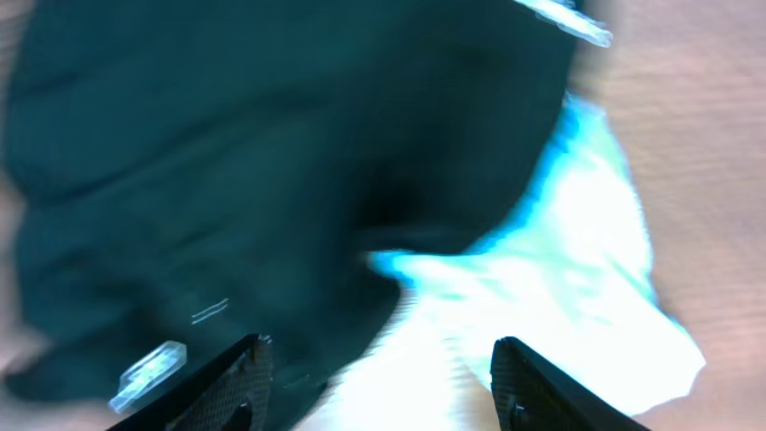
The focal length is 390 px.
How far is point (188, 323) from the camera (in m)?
0.277
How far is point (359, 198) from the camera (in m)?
0.263
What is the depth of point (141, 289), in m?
0.277
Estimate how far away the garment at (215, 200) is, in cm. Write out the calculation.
Actual size ≈ 32.9 cm
Endpoints: (26, 200), (516, 200)
Size in pixels = 516 - 26 = 490 px
Distance from the camera = focal length * actual size / size in pixels = 390 * 32.9 / 490 = 26.2 cm
